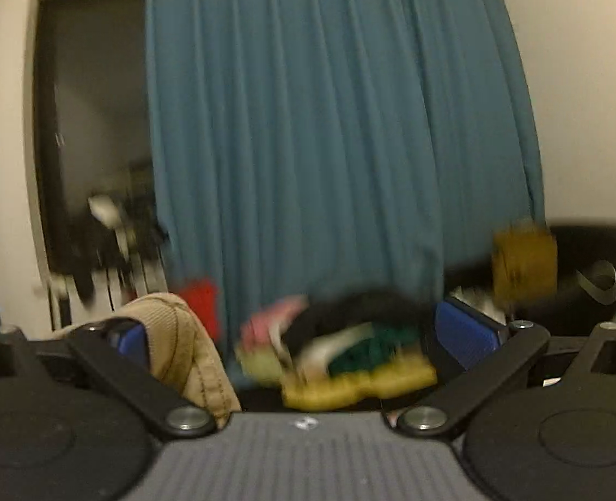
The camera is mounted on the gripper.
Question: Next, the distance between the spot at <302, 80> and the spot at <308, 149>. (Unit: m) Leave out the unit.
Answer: 0.280

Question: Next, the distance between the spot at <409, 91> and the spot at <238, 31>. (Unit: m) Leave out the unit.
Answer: 0.740

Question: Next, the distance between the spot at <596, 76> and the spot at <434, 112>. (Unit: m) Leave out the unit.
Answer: 0.742

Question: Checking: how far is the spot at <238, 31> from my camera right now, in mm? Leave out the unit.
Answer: 1406

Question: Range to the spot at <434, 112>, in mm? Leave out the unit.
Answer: 1583

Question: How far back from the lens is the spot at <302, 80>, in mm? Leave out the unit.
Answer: 1501

